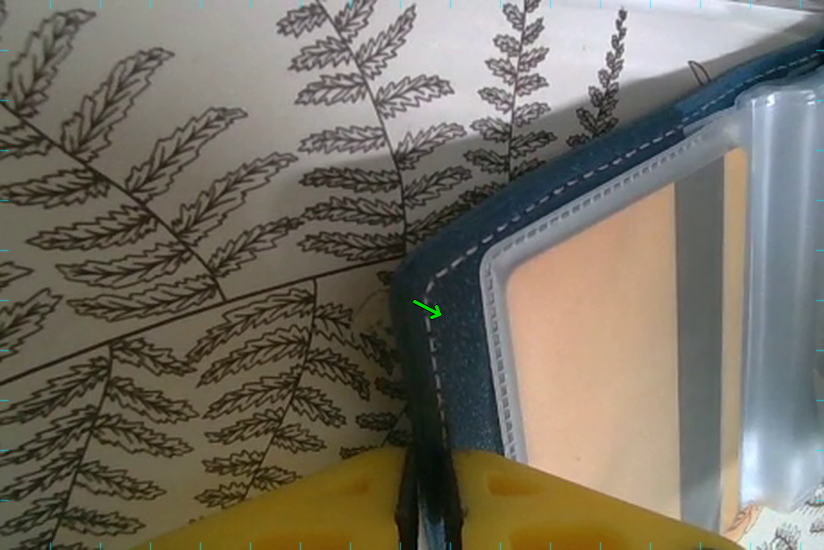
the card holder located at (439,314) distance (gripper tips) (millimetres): 24
